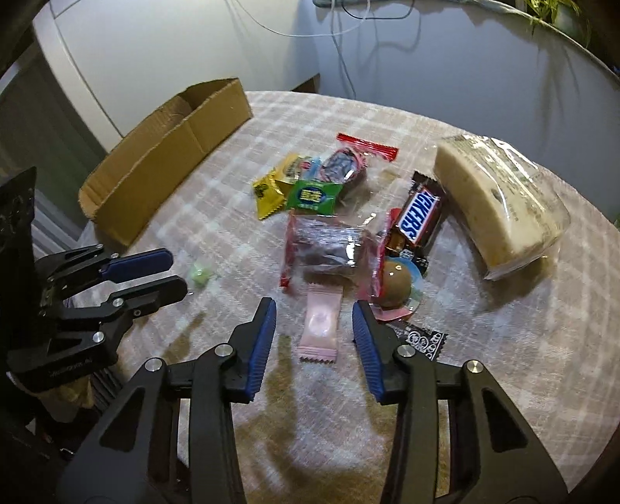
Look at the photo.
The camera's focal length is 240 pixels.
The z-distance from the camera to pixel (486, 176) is 12.5 centimetres.
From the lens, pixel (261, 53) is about 46.2 centimetres away.
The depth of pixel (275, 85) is 55.9 centimetres.
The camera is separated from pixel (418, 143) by 21.0 centimetres.
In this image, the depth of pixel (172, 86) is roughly 34.2 centimetres.
